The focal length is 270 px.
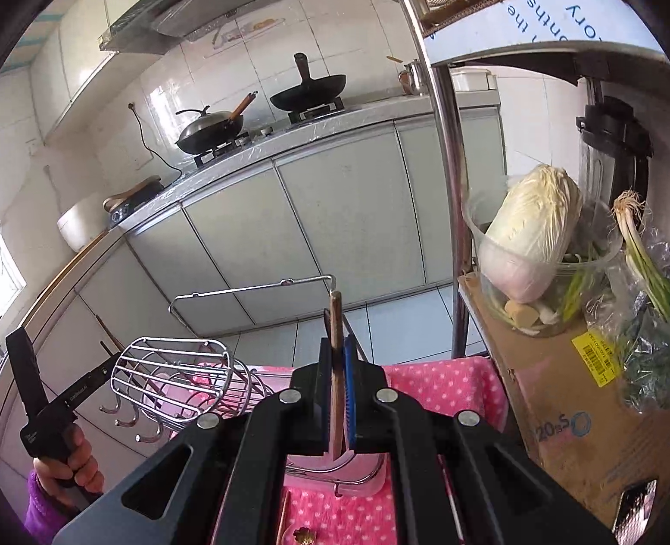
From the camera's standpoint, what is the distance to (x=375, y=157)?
77.5 centimetres

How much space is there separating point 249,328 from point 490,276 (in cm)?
116.4

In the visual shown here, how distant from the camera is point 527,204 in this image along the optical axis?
0.875ft

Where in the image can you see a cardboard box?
[564,405]

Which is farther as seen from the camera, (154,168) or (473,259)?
(154,168)

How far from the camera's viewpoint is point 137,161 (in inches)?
48.23

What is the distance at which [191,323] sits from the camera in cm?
123.1

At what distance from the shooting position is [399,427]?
0.209 feet

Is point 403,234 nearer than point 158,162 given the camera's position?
Yes

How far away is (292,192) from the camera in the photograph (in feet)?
2.776

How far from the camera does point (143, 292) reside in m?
0.982

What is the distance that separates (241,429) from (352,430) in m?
0.035

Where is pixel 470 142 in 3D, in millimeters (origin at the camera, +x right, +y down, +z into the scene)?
(449, -432, 725)

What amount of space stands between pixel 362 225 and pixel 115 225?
1077 mm

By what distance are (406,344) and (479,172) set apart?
2.276 ft

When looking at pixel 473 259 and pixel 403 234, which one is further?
pixel 403 234

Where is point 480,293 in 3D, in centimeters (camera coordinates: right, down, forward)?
(23.5, 3.3, 38.5)

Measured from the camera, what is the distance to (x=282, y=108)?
2.976 feet
